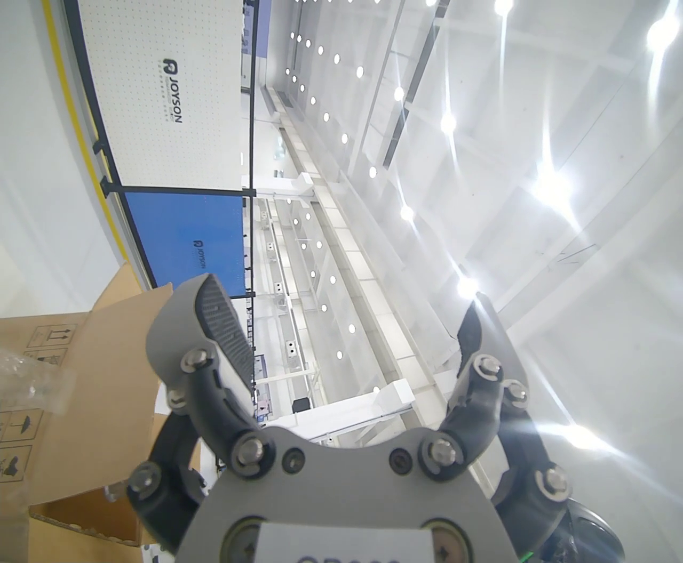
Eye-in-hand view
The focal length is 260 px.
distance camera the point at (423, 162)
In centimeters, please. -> around 534.4 centimeters
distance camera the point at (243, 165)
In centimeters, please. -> around 221.1 centimeters
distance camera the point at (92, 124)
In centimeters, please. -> around 163.8 centimeters
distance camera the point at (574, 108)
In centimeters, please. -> around 303.1 centimeters
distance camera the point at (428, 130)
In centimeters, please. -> around 511.3 centimeters
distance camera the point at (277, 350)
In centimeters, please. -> around 702.6 centimeters
